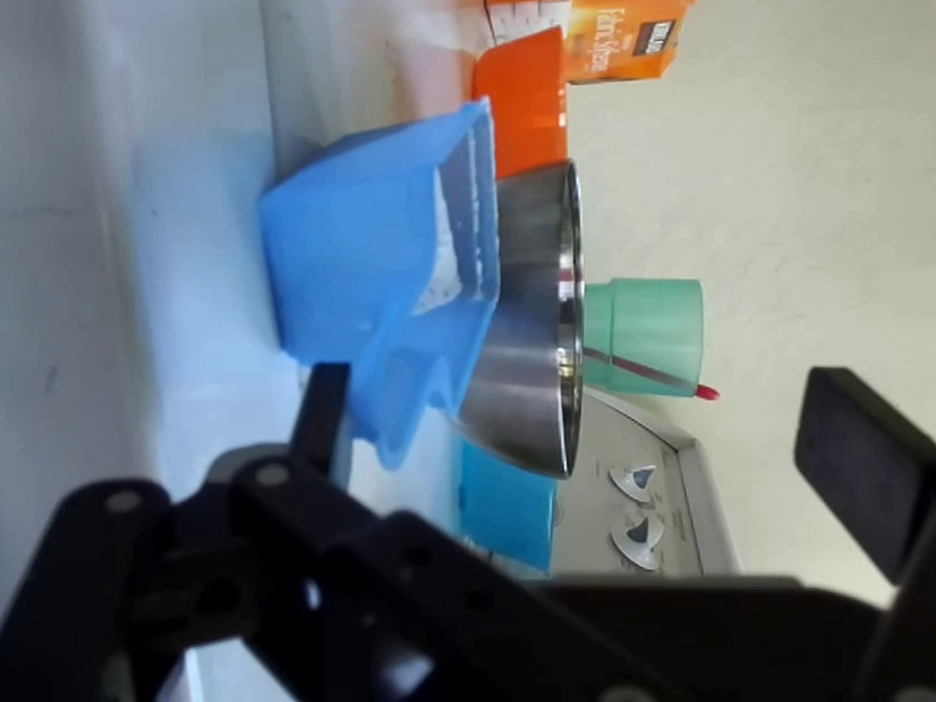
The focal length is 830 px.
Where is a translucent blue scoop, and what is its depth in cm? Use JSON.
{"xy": [379, 221], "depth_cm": 18.1}
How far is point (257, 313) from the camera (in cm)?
19.2
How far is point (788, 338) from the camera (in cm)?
82.3
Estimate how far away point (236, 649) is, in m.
0.176
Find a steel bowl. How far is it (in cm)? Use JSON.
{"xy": [520, 414], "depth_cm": 27.7}
